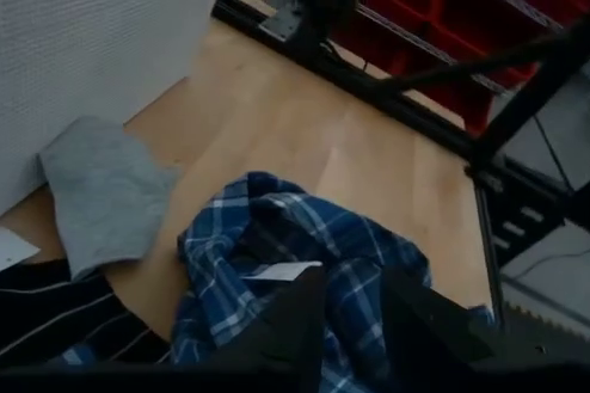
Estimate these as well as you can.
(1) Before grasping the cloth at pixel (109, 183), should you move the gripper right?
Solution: No.
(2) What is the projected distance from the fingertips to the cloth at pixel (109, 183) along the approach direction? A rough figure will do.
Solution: Around 0.19 m forward.
